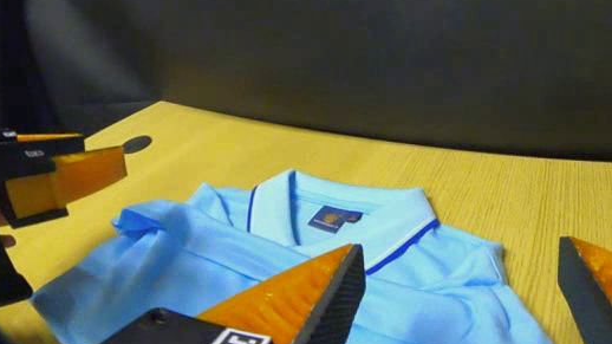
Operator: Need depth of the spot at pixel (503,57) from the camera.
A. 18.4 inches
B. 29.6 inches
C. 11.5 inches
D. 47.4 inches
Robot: C. 11.5 inches
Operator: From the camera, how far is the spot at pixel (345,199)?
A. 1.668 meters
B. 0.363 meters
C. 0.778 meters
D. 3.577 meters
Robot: B. 0.363 meters
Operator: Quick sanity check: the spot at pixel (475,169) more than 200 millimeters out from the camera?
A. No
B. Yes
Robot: B. Yes
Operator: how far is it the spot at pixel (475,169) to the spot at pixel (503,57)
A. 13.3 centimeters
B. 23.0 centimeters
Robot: A. 13.3 centimeters
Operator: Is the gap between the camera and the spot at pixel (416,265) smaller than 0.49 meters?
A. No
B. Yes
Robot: B. Yes
